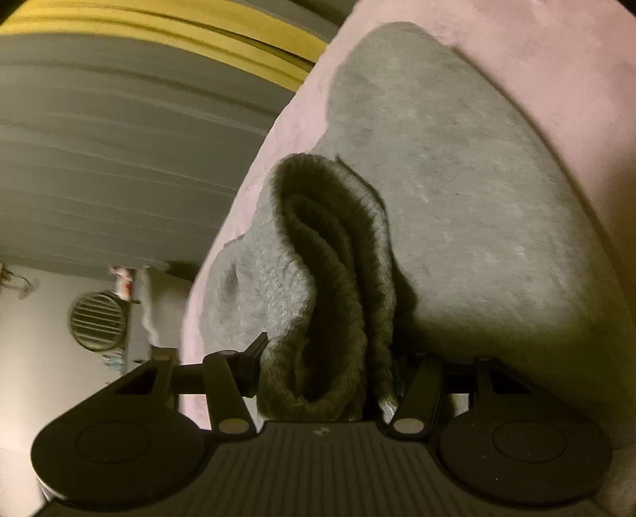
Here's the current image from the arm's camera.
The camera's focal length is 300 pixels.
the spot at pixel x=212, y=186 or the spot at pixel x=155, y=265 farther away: spot at pixel x=155, y=265
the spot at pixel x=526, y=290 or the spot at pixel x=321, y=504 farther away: spot at pixel x=526, y=290
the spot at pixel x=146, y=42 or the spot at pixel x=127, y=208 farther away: spot at pixel x=127, y=208
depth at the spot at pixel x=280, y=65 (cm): 84.2
